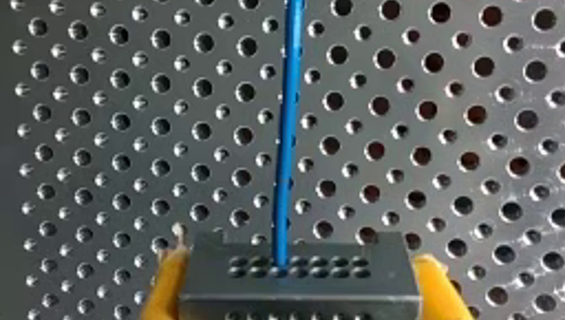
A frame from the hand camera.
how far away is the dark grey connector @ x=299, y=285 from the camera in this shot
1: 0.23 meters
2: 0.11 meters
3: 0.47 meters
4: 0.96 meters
2
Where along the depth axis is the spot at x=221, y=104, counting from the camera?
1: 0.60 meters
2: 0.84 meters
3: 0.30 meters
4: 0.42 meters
3
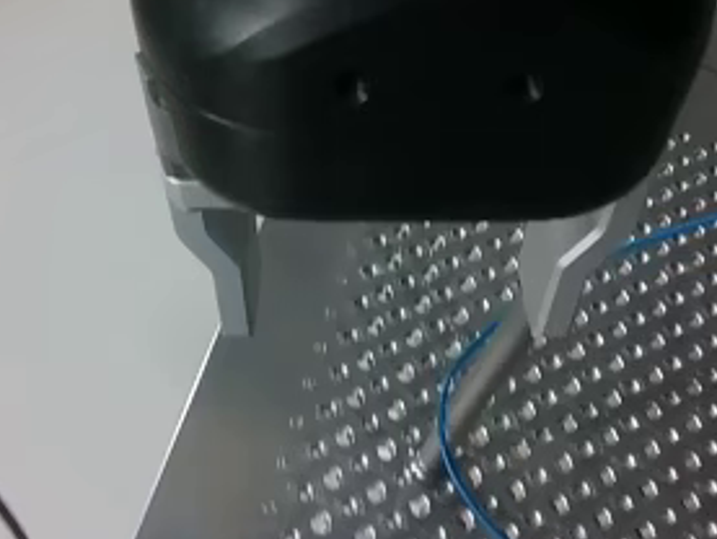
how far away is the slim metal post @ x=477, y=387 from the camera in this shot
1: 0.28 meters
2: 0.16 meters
1
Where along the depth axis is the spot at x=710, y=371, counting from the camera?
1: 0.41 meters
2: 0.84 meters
1
